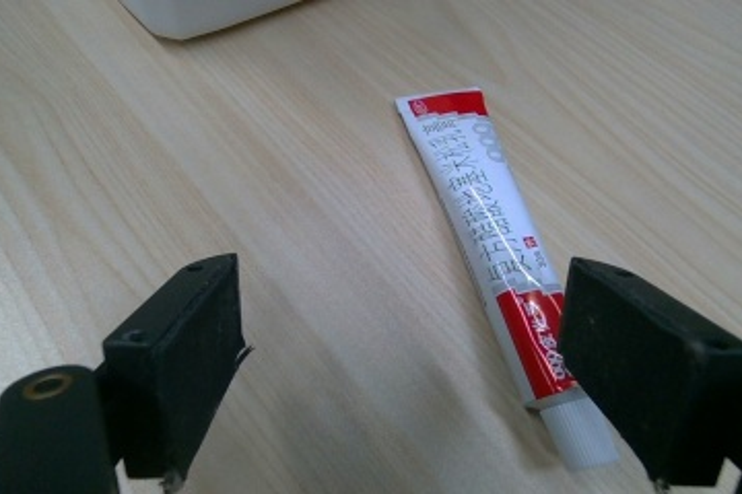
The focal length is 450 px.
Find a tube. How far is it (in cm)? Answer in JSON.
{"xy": [485, 219], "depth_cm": 14.0}
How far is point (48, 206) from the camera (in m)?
0.136
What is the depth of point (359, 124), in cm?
17.0
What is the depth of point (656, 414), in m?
0.069
